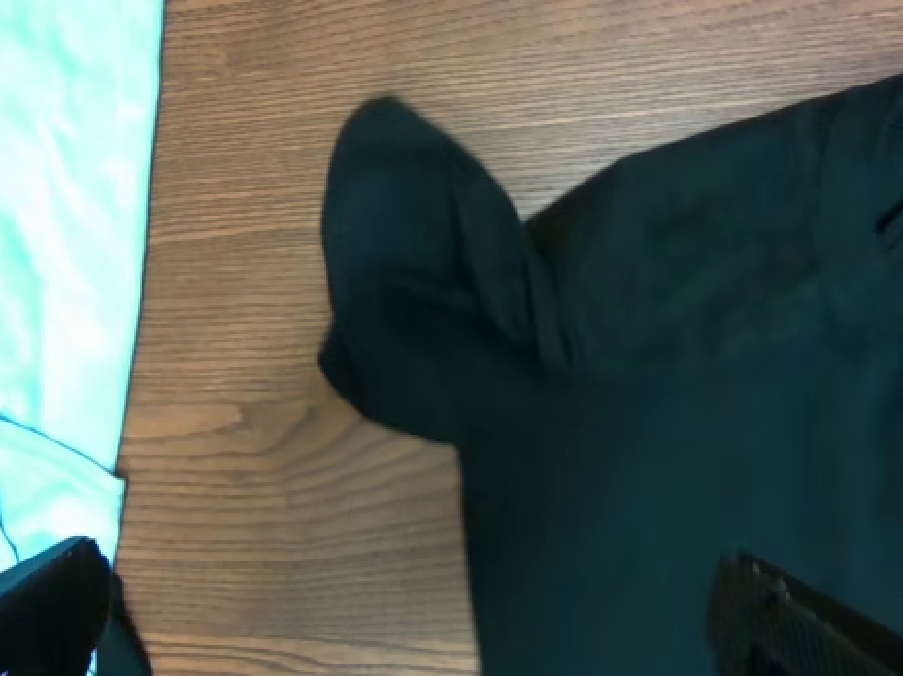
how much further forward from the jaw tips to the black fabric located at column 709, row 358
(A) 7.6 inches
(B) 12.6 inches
A
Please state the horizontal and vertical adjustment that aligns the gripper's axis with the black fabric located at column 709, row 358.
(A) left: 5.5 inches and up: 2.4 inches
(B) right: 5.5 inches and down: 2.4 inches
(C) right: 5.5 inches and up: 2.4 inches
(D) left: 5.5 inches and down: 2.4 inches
B
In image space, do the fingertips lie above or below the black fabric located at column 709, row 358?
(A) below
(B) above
A
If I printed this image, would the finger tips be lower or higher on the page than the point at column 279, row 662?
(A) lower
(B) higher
B
